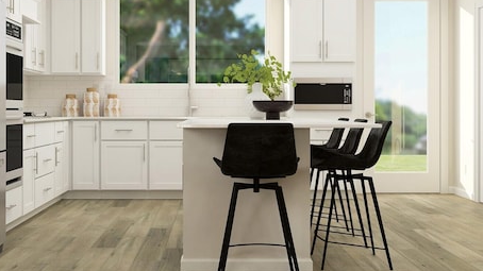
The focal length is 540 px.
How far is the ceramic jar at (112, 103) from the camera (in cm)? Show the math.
Edges: (112, 93), (112, 117)
True size ~ 29.0 cm
Size in pixels = 117 - 93 = 24 px
Distance from the camera = focal length * true size / size in pixels = 540 * 29.0 / 24 = 652.5 cm
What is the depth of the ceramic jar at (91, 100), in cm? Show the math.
Edges: (91, 87), (91, 117)
True size ~ 36.2 cm
Size in pixels = 117 - 87 = 30 px
Distance from the camera = focal length * true size / size in pixels = 540 * 36.2 / 30 = 651.6 cm
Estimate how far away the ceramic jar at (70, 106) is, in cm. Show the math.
Edges: (70, 93), (70, 117)
True size ~ 28.6 cm
Size in pixels = 117 - 93 = 24 px
Distance from the camera = focal length * true size / size in pixels = 540 * 28.6 / 24 = 643.5 cm
